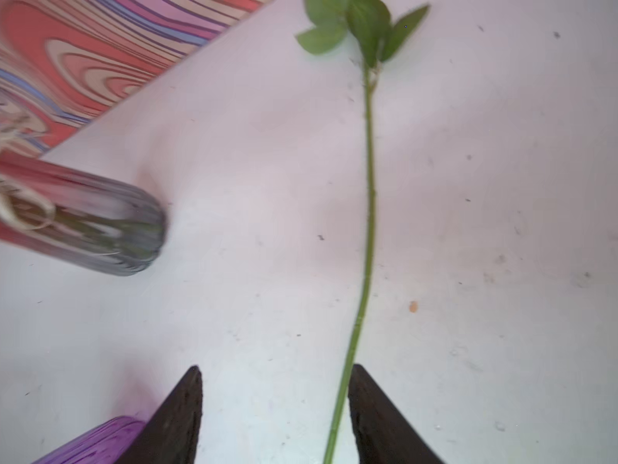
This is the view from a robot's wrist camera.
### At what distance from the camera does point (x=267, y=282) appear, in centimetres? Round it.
25

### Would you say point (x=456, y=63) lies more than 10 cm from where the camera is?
Yes

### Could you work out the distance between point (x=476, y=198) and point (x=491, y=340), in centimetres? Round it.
9

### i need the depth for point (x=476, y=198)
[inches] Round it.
8

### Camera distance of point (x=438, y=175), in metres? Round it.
0.22

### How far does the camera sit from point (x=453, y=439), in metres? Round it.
0.18

